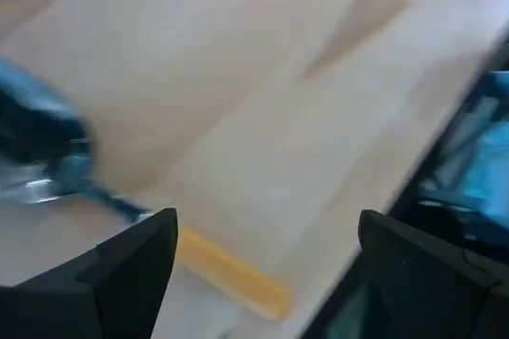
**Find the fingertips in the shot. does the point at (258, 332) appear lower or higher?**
Lower

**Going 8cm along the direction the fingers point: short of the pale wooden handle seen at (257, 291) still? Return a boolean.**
False

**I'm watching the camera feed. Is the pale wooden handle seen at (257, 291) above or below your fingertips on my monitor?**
Below

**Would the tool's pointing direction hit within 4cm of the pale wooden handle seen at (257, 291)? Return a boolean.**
False

